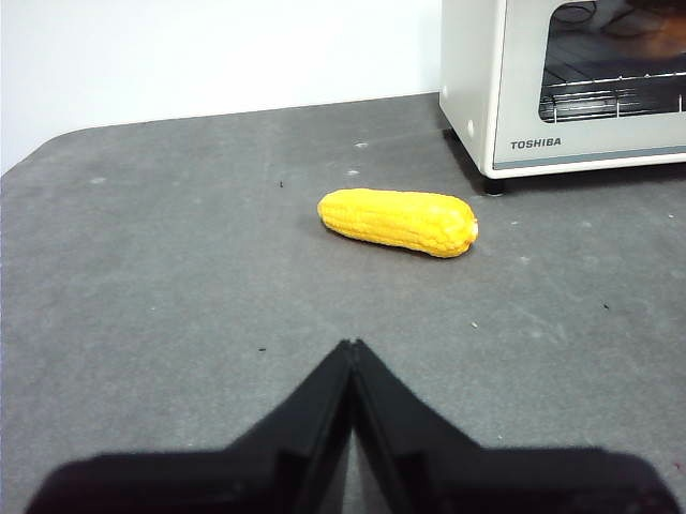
1. Tell me how far into the scene the corn cob at (398,222) sits, measured from the camera. Measure in millimeters. Just the number.
357
2. Please give distance of pixel (508,62) from the corn cob at (398,222). Measure in millimeters. Just the number.
144
3. So is pixel (356,42) further from the camera than 370 mm, would you say?
yes
4. closer one? pixel (537,334) / pixel (117,122)
pixel (537,334)
5. From the camera, how far is pixel (184,92) in millimeters? Just the number.
704
